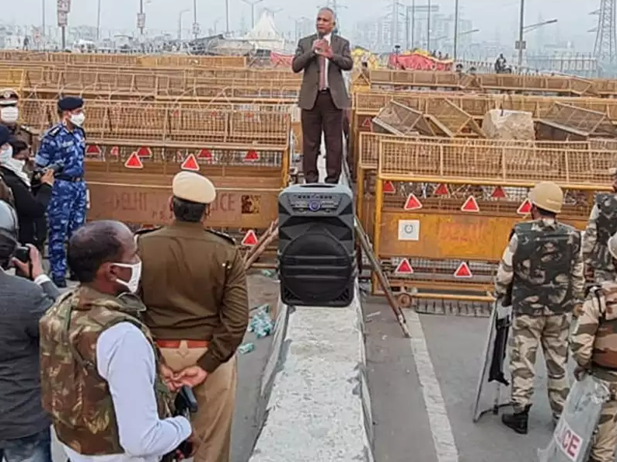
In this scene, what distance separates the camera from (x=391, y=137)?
10.2 m

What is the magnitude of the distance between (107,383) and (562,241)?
14.1 ft

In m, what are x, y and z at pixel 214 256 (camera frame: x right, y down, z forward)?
(-0.49, 0.13, 4.58)

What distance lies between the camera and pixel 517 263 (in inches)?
262

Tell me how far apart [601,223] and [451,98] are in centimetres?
956

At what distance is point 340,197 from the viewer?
21.9 ft

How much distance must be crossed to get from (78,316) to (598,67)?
60.2 metres

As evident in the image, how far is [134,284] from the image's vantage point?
134 inches

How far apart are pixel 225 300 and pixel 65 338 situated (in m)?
1.45

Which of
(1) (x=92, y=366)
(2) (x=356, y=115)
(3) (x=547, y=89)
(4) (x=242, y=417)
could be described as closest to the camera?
(1) (x=92, y=366)

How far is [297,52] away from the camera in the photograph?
30.6 ft

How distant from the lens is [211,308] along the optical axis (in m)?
4.68

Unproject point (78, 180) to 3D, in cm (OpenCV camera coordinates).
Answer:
(-254, -56, 975)

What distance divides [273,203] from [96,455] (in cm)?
772

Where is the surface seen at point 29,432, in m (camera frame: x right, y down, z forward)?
(-1.25, 0.90, 3.95)

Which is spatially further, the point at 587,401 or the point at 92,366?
the point at 587,401

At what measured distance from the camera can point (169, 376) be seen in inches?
169

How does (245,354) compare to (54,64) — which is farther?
(54,64)

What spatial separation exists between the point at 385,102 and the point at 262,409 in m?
12.2

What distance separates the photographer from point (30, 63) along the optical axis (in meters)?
30.8

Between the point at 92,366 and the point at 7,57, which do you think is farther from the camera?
the point at 7,57

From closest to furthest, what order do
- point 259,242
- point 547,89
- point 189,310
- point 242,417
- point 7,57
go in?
point 189,310 < point 242,417 < point 259,242 < point 547,89 < point 7,57

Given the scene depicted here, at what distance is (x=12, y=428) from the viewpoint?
3.91 metres
